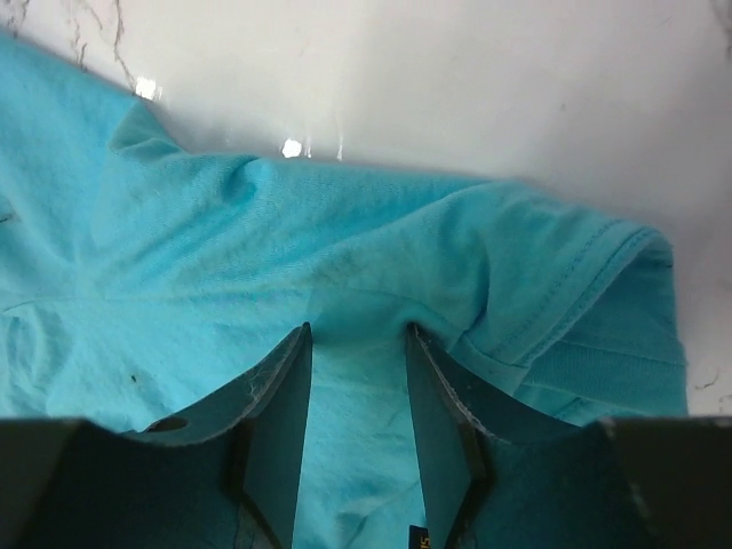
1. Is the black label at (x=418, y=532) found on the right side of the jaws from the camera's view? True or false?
true
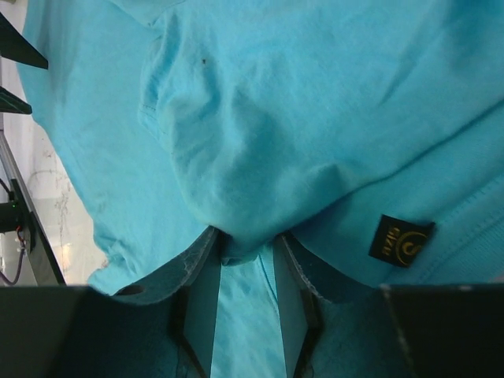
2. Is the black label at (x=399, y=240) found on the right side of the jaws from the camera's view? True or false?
true
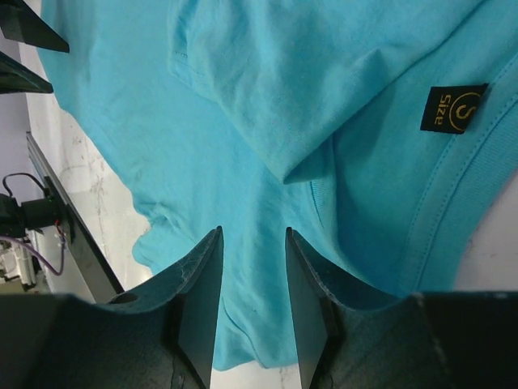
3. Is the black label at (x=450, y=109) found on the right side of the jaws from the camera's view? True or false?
true
